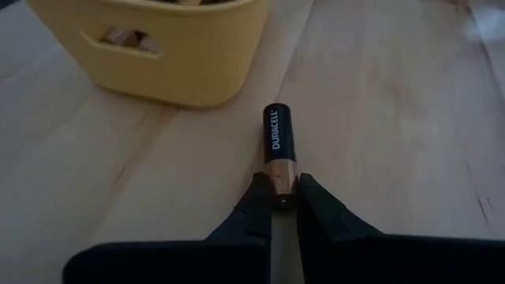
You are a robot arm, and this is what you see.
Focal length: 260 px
Determine whether the yellow bin near (192,75) is down or up from the Duracell battery near (281,172) in the image. -> Up
In the wrist camera image, does the Duracell battery near (281,172) need to be moved right or left to be at the yellow bin near (192,75)? -> Left
Is the Duracell battery near (281,172) too wide for a 3 centimeters grip? (yes/no) -> No
